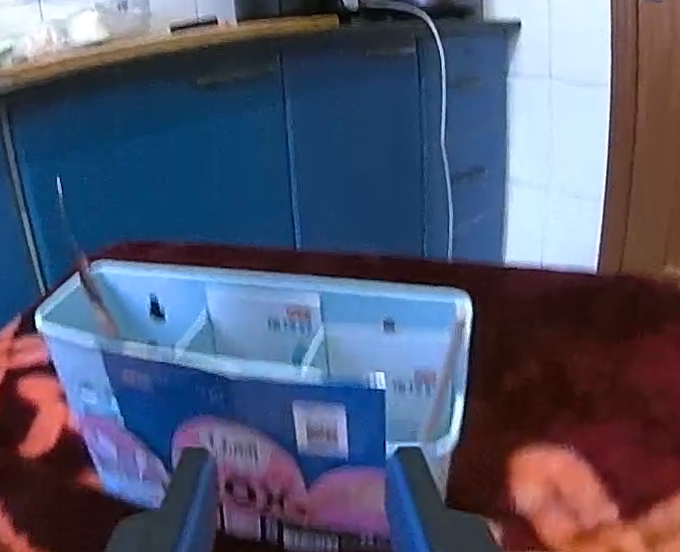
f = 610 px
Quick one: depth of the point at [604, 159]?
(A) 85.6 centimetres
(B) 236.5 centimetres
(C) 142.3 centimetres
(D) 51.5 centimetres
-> (C)
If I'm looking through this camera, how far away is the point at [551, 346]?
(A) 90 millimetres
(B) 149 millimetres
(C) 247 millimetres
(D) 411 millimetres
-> (D)
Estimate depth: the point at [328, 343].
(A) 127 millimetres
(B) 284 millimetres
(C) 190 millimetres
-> (B)
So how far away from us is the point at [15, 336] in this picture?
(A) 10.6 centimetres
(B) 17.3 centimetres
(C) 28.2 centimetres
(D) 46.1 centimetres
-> (D)
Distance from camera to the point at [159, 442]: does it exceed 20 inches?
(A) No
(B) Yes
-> (A)
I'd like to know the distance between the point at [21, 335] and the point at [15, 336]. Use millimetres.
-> 7 millimetres
